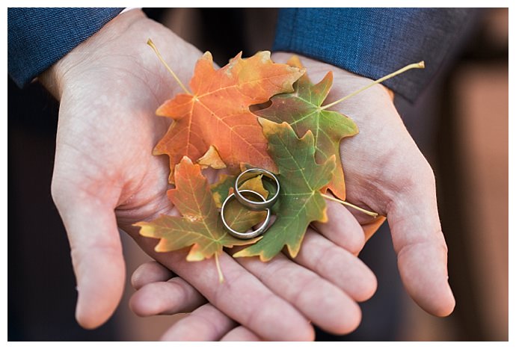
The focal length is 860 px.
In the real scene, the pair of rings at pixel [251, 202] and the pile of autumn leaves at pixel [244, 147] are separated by 29 mm, point to point.
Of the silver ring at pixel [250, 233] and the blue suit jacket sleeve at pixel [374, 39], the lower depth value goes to the silver ring.
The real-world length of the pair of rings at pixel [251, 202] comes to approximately 32 mm.
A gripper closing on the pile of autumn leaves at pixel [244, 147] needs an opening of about 100 mm.
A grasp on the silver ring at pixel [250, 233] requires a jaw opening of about 21 mm.
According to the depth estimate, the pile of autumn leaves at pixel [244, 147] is 387 mm from the camera.
